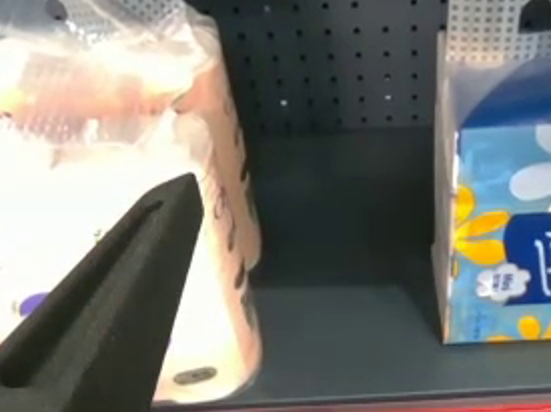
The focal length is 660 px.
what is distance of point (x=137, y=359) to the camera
10.2 cm.
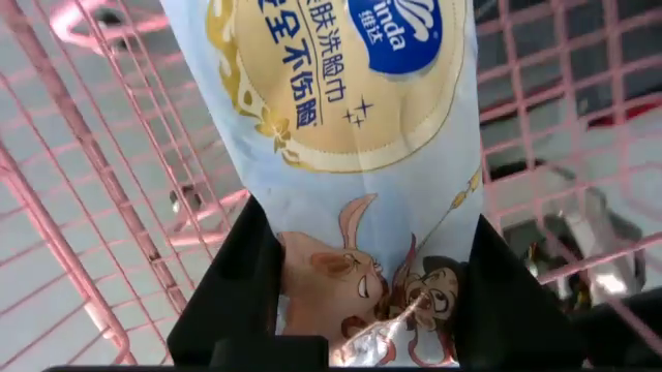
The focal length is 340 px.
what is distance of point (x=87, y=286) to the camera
25.3 cm.
